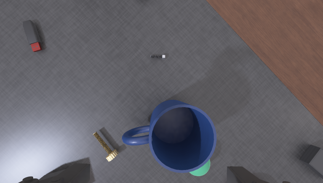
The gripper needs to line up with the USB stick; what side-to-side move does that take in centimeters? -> 19.7 cm left
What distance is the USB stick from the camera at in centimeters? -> approx. 25.5 cm
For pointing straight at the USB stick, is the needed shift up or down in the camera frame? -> up
